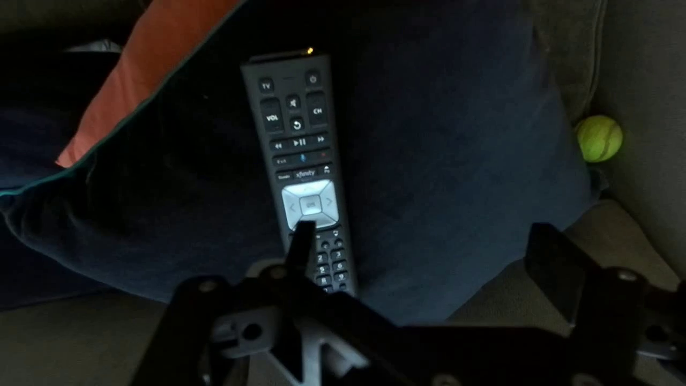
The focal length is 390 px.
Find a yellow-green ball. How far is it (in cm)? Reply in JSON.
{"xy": [598, 130], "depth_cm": 50.4}
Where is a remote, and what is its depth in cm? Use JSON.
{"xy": [286, 78], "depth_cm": 22.8}
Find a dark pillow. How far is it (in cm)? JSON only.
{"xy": [153, 216], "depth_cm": 27.1}
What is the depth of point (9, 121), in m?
0.428
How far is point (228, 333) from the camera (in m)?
0.107
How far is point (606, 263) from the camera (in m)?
0.502
